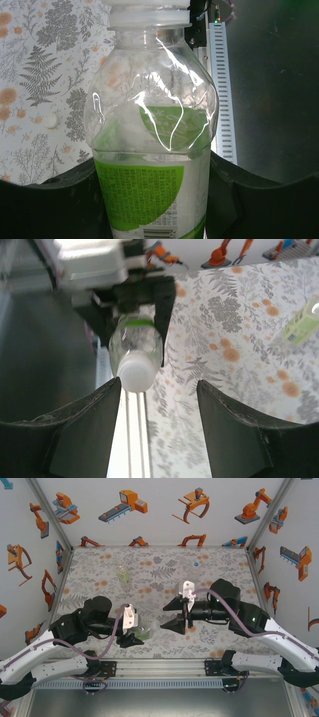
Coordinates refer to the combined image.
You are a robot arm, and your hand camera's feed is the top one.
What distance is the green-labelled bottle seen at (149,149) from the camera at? 6.8 cm.
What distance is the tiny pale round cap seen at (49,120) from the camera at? 42.2 cm.
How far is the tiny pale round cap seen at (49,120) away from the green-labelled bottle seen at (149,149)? 42.3 cm.
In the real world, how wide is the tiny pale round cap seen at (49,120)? 3.1 cm.
